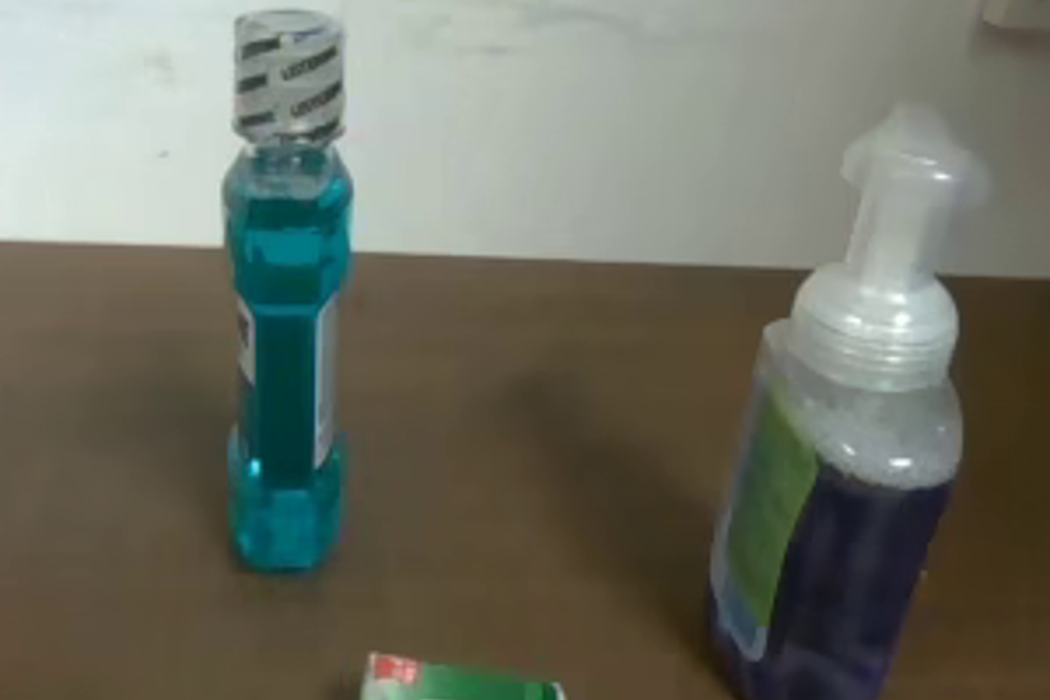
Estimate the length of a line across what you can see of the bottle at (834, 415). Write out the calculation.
True size ≈ 5.5 cm
Edges: (753, 396), (960, 446)
Size in the image = √((960 − 753)² + (446 − 396)²) = 213 px
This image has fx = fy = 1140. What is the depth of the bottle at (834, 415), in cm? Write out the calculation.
Distance from the camera = focal length × true size ÷ size in the image = 1140 × 5.5 ÷ 213 = 29.4 cm
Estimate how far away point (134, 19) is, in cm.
56.1
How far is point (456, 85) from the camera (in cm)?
58.8
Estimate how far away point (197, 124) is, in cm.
59.0
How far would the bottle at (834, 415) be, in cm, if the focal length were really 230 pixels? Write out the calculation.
Distance from the camera = focal length × true size ÷ size in the image = 230 × 5.5 ÷ 213 = 5.9 cm
